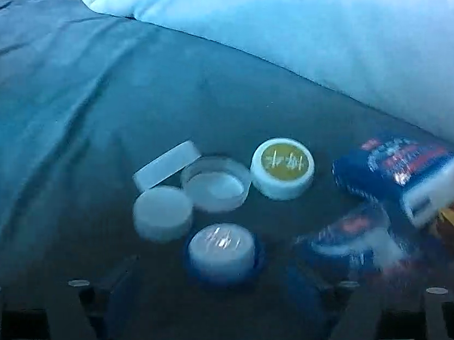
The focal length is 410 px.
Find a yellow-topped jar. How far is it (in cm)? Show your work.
Pixel: (283, 165)
Opposite edges: (250, 169), (314, 169)
Span in the image = 314 − 250 = 64 px
Physical span ≈ 4.1 cm
Distance = focal length × physical span / span in the image = 410 × 4.1 / 64 = 26.3 cm
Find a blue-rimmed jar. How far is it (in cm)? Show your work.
Pixel: (224, 252)
Opposite edges: (184, 256), (265, 256)
Span in the image = 265 − 184 = 81 px
Physical span ≈ 4.1 cm
Distance = focal length × physical span / span in the image = 410 × 4.1 / 81 = 20.8 cm
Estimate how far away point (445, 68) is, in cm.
26.8
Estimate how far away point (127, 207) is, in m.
0.233
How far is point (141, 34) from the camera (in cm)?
46.5
